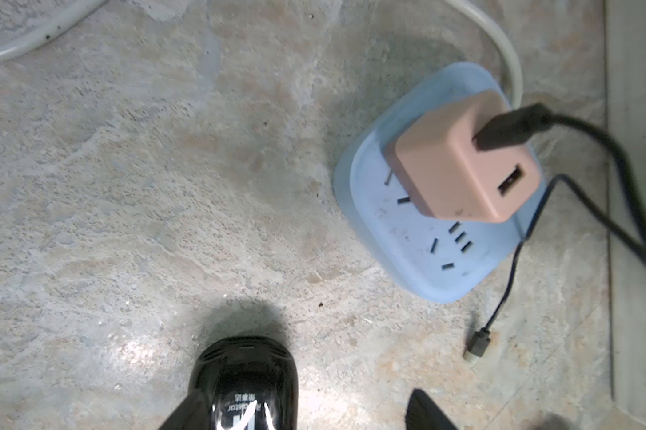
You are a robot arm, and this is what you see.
For the tool tip to get to the blue socket block at (415, 244), move it two inches to the right, one inch up and three inches forward.
The side offset from the fingertips to the pink charger at (462, 162) works out to two inches to the right.
The distance from the camera to the pink charger at (462, 162) is four inches.
